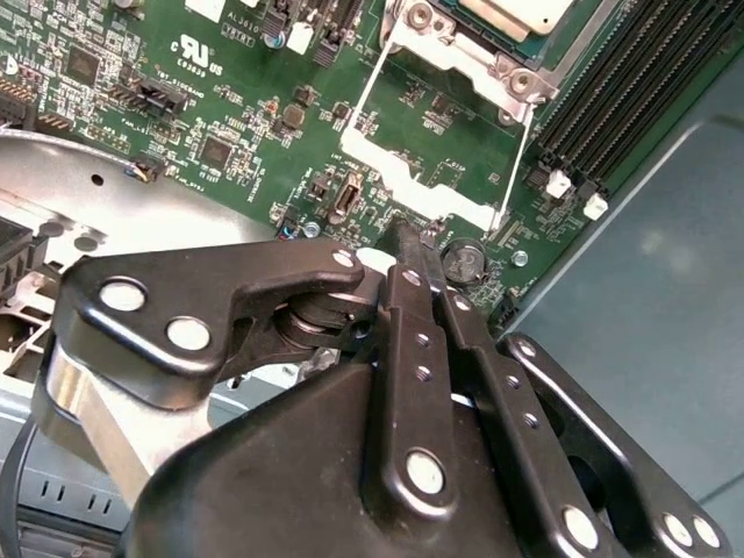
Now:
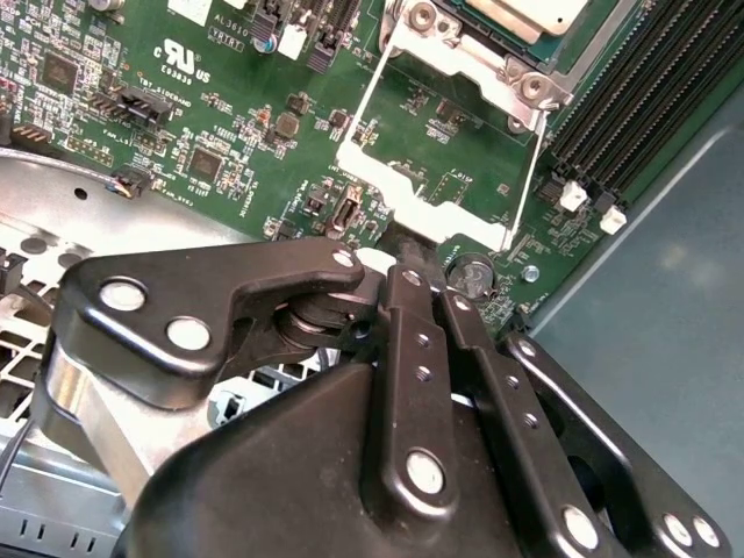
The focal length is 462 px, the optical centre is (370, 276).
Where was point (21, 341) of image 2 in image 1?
[43, 315]
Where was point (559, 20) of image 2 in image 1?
[545, 20]
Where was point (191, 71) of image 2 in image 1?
[205, 64]
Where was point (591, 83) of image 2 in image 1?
[575, 79]
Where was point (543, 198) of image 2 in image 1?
[531, 186]
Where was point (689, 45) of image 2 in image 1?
[665, 45]
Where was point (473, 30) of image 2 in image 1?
[466, 29]
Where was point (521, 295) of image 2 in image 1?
[511, 279]
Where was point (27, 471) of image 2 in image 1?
hidden
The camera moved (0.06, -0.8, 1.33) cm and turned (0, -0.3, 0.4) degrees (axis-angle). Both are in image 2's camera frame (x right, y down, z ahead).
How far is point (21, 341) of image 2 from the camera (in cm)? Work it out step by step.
Match in image 1: (43, 315)
Lens distortion: small
Without the rotation = (43, 315) rotated by (0, 0.3, -0.4) degrees = (47, 317)
Shift in x = 47 − 21 = 26 px
Pixels from centre = 47 − 370 = -323 px
Depth = (focal length × move right − pixels from centre × move ahead) ÷ shift = (462 × 0.06 − (-323) × 1.33) ÷ 26 = (27.72 − (-429.59)) ÷ 26 = 457.31 ÷ 26 = 17.6 cm
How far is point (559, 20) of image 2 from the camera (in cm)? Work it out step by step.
Match in image 1: (545, 20)
Lens distortion: small
Without the rotation = (545, 20) rotated by (0, 0.3, -0.4) degrees = (546, 18)
Shift in x = 546 − 559 = -13 px
Pixels from centre = 546 − 370 = 176 px
Depth = (focal length × move right − pixels from centre × move ahead) ÷ shift = (462 × 0.06 − 176 × 1.33) ÷ (-13) = (27.72 − 234.08) ÷ (-13) = -206.36 ÷ (-13) = 15.9 cm
